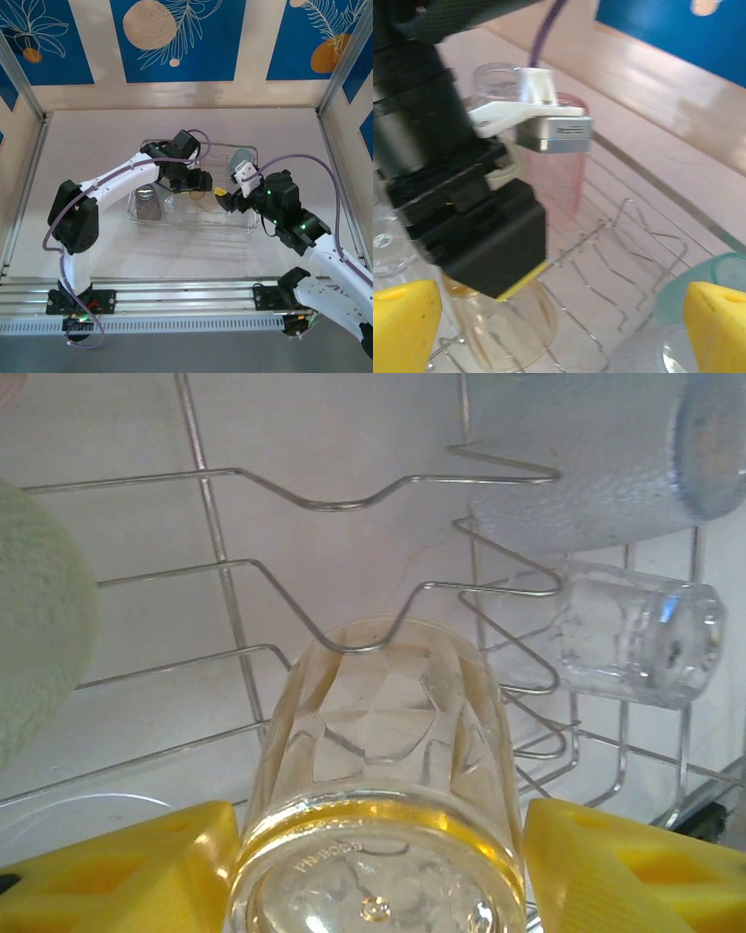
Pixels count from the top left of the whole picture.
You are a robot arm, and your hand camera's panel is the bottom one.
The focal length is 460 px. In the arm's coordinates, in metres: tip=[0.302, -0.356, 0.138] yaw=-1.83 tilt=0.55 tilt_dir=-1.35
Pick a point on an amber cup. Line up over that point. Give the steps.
Amber cup: pixel (373, 804)
Where the gripper would land: (380, 823)
Gap right in the image ≈ -0.009 m
Gap up in the image ≈ 0.014 m
Image right, in the arm's axes = (cos(yaw), sin(yaw)) = (cos(-1.83), sin(-1.83)) = (-0.256, -0.967)
Image up, in the arm's axes = (-sin(yaw), cos(yaw)) = (0.967, -0.256)
Move = gap right * image right + gap up * image up = -0.009 * (-0.256, -0.967) + 0.014 * (0.967, -0.256) = (0.016, 0.005) m
Target = tip + move = (0.302, -0.356) + (0.016, 0.005) = (0.318, -0.351) m
Length of the move = sqrt(0.016^2 + 0.005^2) = 0.017 m
Lined up before moving (within 0.02 m)? 0.017 < 0.02, so yes
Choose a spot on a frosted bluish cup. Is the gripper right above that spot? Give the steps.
Frosted bluish cup: pixel (594, 454)
Where the gripper would land: (380, 823)
Gap right in the image ≈ 0.096 m
Gap up in the image ≈ 0.084 m
Image right, in the arm's axes = (cos(yaw), sin(yaw)) = (cos(-1.83), sin(-1.83)) = (-0.256, -0.967)
Image up, in the arm's axes = (-sin(yaw), cos(yaw)) = (0.967, -0.256)
Move = gap right * image right + gap up * image up = 0.096 * (-0.256, -0.967) + 0.084 * (0.967, -0.256) = (0.057, -0.114) m
Target = tip + move = (0.302, -0.356) + (0.057, -0.114) = (0.359, -0.470) m
Length of the move = sqrt(0.057^2 + (-0.114)^2) = 0.127 m
Lined up (within 0.02 m)? 0.127 >= 0.02, so no
